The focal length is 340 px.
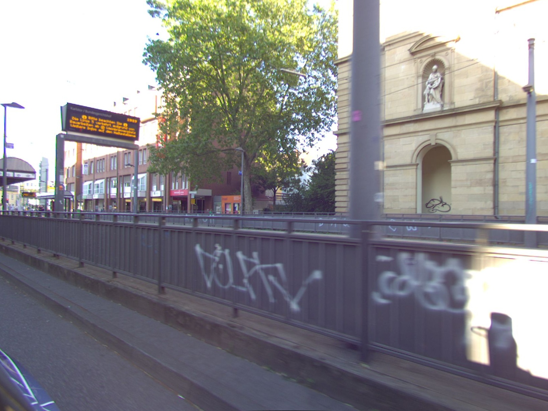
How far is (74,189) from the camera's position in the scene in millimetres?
67646

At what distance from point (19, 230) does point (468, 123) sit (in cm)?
1839

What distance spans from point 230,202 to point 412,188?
25.2m

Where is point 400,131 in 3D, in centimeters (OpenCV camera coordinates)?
(708, -405, 1876)

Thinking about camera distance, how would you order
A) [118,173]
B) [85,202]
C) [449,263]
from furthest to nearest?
[85,202]
[118,173]
[449,263]

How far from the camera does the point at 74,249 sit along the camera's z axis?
20.9 ft

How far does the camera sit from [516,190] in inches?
599

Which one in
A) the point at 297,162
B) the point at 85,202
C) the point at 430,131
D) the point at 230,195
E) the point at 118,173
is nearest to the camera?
the point at 430,131

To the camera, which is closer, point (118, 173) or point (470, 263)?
point (470, 263)

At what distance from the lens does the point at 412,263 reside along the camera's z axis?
28.6ft

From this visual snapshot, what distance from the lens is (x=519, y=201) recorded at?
49.6 feet

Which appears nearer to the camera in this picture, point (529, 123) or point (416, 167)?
point (529, 123)

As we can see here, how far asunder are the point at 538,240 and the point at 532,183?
55.1 ft

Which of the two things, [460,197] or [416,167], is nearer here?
[460,197]

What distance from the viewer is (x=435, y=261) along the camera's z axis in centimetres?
901

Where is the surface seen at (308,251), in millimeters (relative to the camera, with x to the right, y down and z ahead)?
(1160, 1509, 11437)

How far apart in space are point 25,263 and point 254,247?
682cm

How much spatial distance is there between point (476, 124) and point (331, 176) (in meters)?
12.7

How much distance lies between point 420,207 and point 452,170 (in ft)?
8.85

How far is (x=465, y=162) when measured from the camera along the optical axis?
16.4 meters

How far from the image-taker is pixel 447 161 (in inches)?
800

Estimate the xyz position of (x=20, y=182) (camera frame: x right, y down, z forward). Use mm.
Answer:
(-11175, -1011, 15614)

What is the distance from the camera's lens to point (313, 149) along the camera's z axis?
28.3 metres
